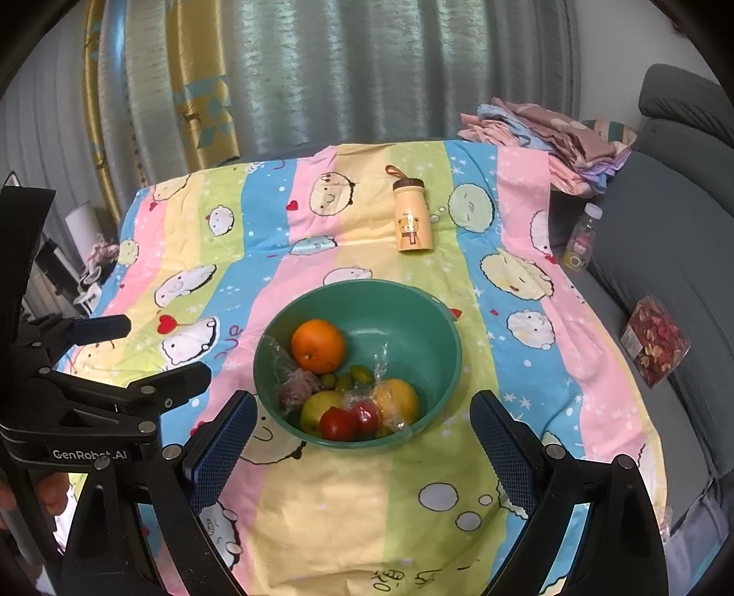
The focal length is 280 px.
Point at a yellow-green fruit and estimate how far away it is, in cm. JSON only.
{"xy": [319, 402], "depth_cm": 26.0}
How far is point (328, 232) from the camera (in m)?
0.591
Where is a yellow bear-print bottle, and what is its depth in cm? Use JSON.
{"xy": [414, 234], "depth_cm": 50.3}
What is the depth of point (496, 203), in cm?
54.6
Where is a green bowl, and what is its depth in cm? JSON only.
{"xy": [373, 313], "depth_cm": 36.2}
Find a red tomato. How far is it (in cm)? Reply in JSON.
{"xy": [337, 425], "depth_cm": 22.1}
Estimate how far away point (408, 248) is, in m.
0.511
